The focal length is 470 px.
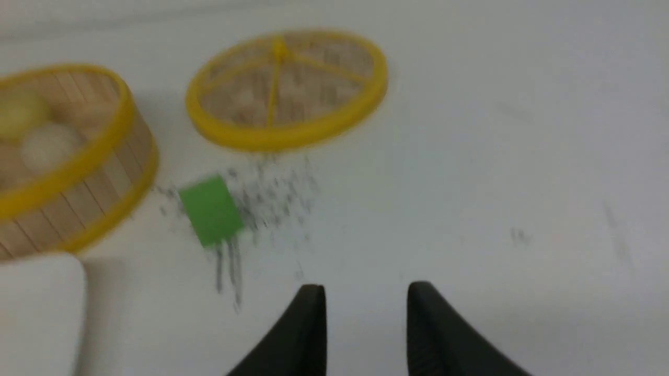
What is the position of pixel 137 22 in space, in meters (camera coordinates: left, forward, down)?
(0.333, 0.767, -0.280)

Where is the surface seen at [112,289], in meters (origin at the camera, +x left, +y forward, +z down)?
(0.175, 0.359, 0.070)

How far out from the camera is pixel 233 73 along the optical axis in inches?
20.33

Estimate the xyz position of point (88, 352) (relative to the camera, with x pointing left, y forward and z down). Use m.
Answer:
(0.172, 0.320, 0.105)

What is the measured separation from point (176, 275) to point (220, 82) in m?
0.244

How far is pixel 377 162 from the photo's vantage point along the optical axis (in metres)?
0.425

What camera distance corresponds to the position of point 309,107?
0.464m

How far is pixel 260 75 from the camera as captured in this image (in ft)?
1.636

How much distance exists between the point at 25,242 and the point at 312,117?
259mm

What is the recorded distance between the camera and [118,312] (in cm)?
34.2

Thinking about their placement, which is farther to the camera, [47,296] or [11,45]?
[11,45]

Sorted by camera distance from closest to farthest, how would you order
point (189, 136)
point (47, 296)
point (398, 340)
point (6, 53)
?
point (398, 340)
point (47, 296)
point (189, 136)
point (6, 53)

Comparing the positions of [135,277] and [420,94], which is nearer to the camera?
[135,277]

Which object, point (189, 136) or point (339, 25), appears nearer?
point (189, 136)

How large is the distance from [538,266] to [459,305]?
0.063 meters

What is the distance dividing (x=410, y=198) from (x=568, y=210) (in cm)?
11.7

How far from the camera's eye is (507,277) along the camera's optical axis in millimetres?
319

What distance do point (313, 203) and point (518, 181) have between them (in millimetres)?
167

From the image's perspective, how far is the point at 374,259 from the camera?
1.131 ft

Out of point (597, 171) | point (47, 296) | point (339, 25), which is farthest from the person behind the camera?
point (339, 25)

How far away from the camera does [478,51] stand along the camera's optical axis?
55.0 centimetres

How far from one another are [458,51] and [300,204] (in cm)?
29.2

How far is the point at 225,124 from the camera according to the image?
468 mm
